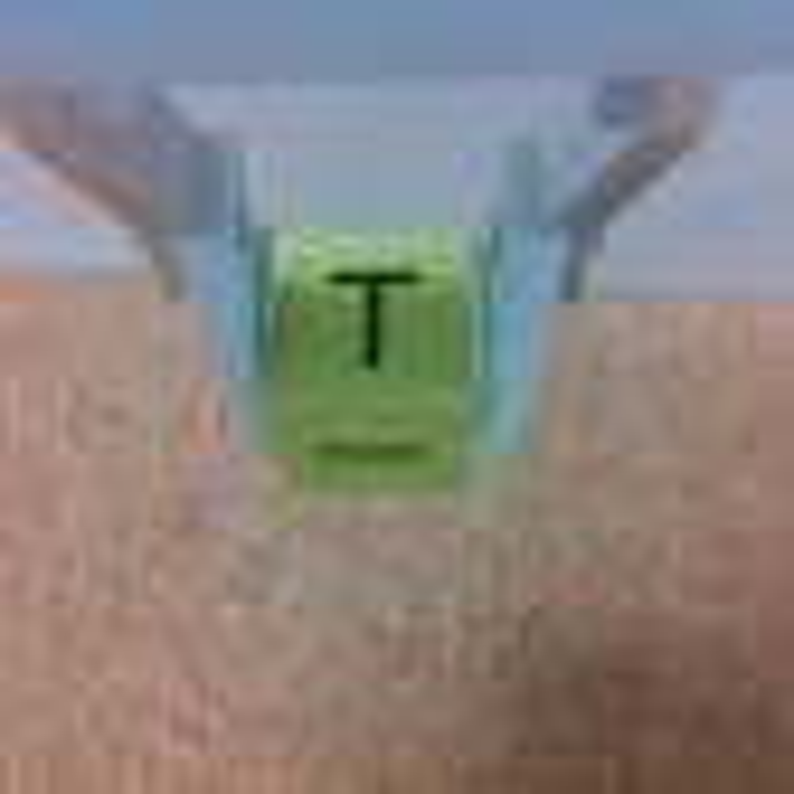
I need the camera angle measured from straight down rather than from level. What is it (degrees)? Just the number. 36
